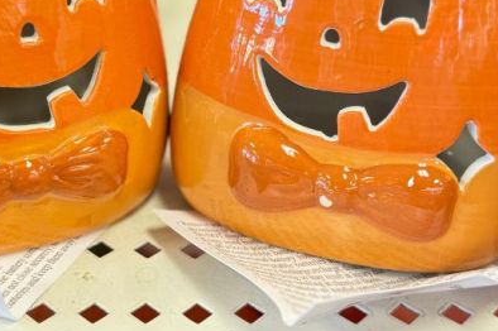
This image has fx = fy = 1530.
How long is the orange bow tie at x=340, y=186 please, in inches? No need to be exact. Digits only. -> 2
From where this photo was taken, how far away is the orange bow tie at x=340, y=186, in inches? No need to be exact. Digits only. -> 13
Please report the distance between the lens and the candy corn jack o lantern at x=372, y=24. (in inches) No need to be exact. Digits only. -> 13
